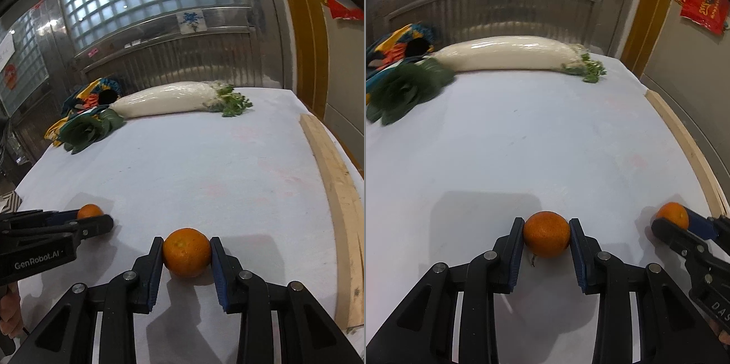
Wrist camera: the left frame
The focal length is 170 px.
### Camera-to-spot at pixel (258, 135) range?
approximately 24.0 cm

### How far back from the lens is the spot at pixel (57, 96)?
approximately 58.5 cm

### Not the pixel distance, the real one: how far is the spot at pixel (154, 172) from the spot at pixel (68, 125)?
approximately 27.6 cm

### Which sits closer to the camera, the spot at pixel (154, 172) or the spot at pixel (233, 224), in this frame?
the spot at pixel (233, 224)

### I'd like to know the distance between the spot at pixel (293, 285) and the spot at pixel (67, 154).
approximately 49.9 cm

